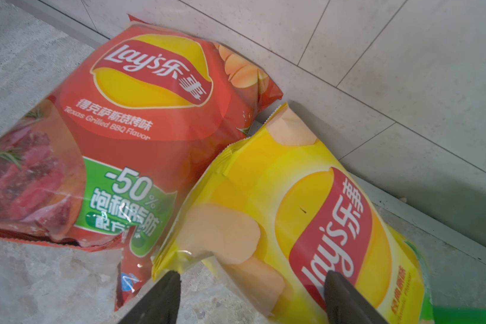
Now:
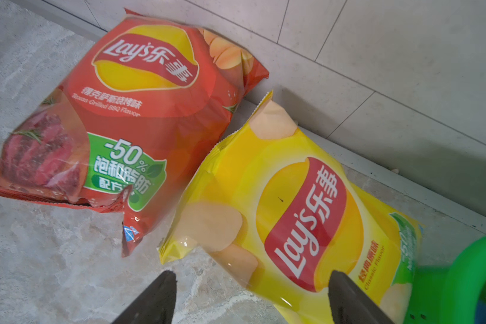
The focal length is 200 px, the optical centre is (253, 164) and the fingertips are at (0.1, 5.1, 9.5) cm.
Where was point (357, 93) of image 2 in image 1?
[377, 122]
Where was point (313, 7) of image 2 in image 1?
[344, 32]
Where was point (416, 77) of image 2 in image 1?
[442, 112]
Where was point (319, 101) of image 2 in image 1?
[334, 126]
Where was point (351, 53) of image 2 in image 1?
[377, 82]
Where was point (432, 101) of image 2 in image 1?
[455, 136]
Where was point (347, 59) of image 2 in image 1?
[372, 88]
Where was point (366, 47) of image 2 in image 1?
[395, 77]
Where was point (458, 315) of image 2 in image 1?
out of view
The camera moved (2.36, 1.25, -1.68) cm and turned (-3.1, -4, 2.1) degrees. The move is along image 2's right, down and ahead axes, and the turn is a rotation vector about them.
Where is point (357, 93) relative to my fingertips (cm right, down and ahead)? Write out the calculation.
In image 1: (377, 122)
Lens distortion: small
Corrected for the turn = (377, 122) rotated by (3.1, 4, -2.1) degrees = (397, 103)
Shift in x = 397 - 357 = 40 px
Pixels from centre = 397 - 253 = 144 px
Depth = (focal length * move right - pixels from centre * move ahead) / shift = (200 * 2.36 - 144 * (-1.68)) / 40 = (472 - (-241.92)) / 40 = 713.92 / 40 = 17.8 cm
Right of the camera ≈ 9.3 cm
Down from the camera ≈ -5.9 cm
Offset = (right, down, depth) - fingertips = (9.3, -5.9, 17.8) - (0.1, 5.1, 9.5) = (9.2, -11.0, 8.3) cm
Would closing now pinch that exact spot? no
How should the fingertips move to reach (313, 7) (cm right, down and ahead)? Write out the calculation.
In image 1: (344, 32)
Lens distortion: small
Corrected for the turn = (344, 32) rotated by (3.1, 4, -2.1) degrees = (360, 7)
Shift in x = 360 - 313 = 47 px
Pixels from centre = 360 - 253 = 107 px
Depth = (focal length * move right - pixels from centre * move ahead) / shift = (200 * 2.36 - 107 * (-1.68)) / 47 = (472 - (-179.76)) / 47 = 651.76 / 47 = 13.9 cm
Right of the camera ≈ 4.2 cm
Down from the camera ≈ -10.2 cm
Offset = (right, down, depth) - fingertips = (4.2, -10.2, 13.9) - (0.1, 5.1, 9.5) = (4.1, -15.3, 4.4) cm
Would closing now pinch that exact spot? no
